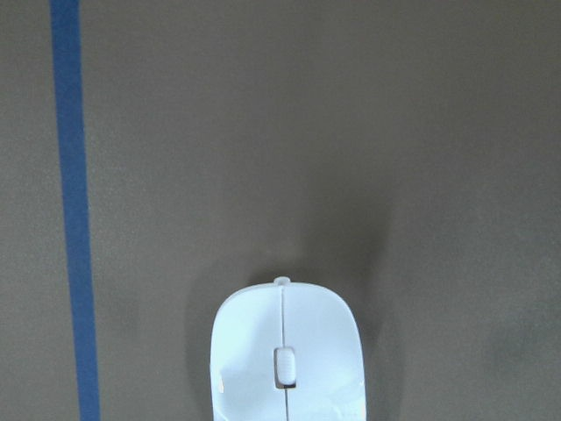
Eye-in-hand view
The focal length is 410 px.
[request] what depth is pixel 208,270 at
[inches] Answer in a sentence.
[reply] Seen from the camera, pixel 208,270 lies at a depth of 7 in.
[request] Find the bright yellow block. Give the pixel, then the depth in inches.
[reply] I can't answer that: there isn't a bright yellow block in the photo.
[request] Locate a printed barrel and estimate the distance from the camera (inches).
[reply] I don't see the printed barrel anywhere in the frame.
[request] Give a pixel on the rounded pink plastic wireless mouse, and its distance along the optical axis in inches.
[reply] I can't find the rounded pink plastic wireless mouse in this picture.
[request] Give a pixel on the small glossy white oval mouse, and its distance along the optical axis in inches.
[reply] 285,360, 6 in
